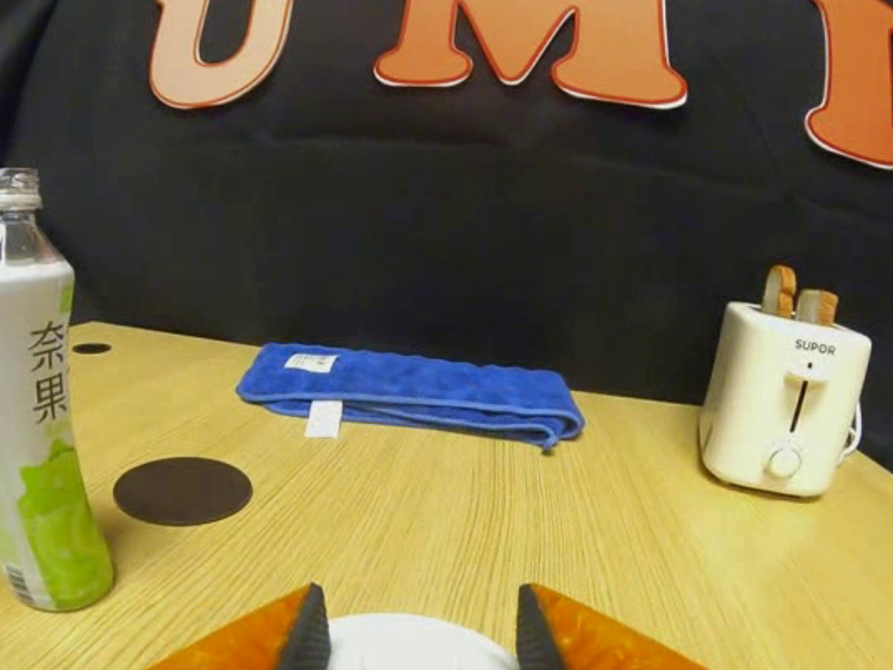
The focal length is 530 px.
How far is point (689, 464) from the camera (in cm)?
45.1
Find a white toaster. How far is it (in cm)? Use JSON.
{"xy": [785, 401], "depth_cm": 35.8}
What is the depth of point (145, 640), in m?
0.184
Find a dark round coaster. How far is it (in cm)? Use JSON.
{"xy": [182, 491], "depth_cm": 32.9}
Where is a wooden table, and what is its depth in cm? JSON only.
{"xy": [677, 584], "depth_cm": 26.3}
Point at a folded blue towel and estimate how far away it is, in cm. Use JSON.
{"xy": [411, 393], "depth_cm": 53.5}
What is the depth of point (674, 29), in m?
0.474
